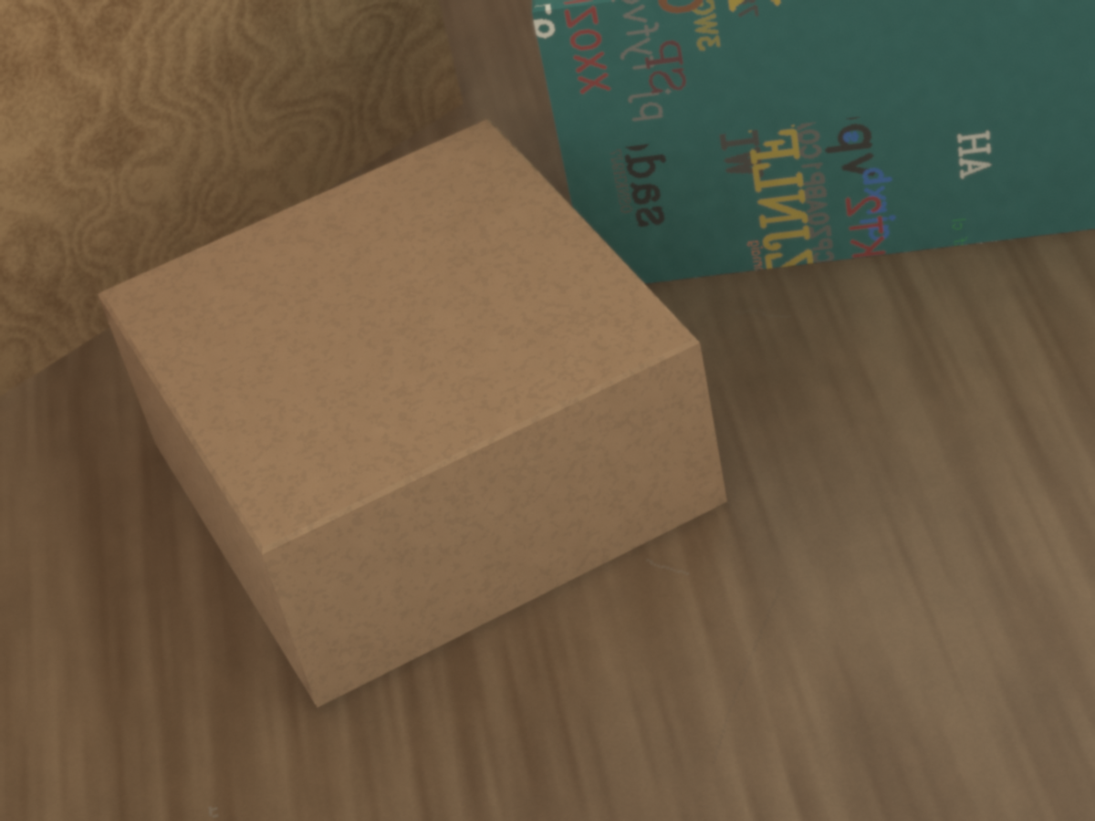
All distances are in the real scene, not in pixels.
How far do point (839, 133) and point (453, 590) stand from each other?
129 mm

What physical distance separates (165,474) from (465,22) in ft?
0.55

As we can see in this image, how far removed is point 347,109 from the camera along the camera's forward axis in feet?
1.90

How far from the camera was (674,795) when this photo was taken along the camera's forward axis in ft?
1.43

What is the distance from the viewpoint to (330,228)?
0.50 m

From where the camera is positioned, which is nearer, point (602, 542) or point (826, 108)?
point (602, 542)

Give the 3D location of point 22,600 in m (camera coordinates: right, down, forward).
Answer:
(-0.107, 0.039, 0.501)

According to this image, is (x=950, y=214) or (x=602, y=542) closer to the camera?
(x=602, y=542)

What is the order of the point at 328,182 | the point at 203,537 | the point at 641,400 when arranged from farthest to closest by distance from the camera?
the point at 328,182 → the point at 203,537 → the point at 641,400

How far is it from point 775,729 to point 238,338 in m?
0.13

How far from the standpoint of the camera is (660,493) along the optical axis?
0.47 m

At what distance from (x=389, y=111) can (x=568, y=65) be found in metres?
0.10

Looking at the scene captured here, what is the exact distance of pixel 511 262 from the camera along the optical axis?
0.48 metres

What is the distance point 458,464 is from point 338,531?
0.03 meters

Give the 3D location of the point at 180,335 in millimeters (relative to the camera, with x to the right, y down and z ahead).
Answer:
(-72, -15, 484)

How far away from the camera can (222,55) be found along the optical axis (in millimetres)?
547

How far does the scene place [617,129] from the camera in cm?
51.0

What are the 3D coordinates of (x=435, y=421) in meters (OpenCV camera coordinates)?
(-0.021, 0.002, 0.453)

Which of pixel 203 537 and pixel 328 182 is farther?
pixel 328 182

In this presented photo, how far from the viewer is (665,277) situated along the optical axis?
21.17 inches

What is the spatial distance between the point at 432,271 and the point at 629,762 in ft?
0.35

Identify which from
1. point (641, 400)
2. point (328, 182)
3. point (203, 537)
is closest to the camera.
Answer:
point (641, 400)

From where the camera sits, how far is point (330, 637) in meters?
0.46
